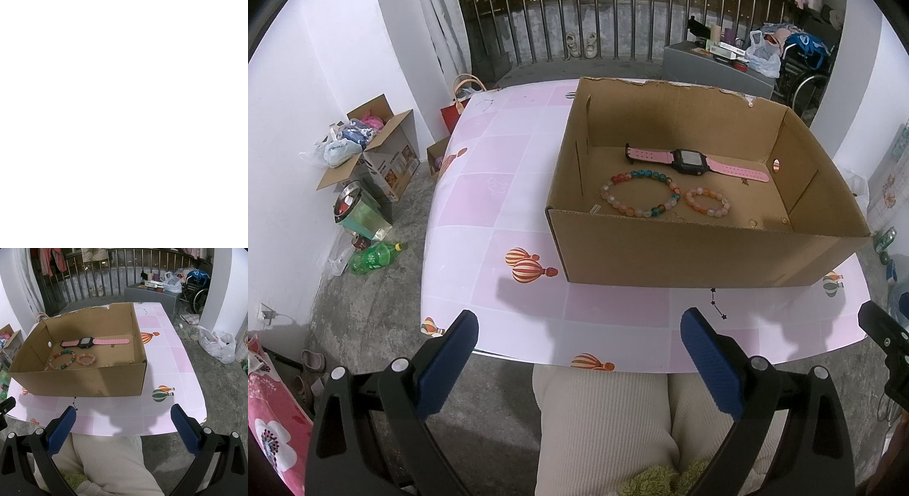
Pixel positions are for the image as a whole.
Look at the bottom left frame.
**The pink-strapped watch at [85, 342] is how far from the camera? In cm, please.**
34

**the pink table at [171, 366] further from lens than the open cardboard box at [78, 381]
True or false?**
true

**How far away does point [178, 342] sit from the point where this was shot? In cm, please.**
34

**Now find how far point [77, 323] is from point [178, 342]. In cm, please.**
33

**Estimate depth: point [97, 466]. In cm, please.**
19

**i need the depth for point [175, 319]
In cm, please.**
115

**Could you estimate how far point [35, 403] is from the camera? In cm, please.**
25

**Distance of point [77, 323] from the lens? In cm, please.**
33

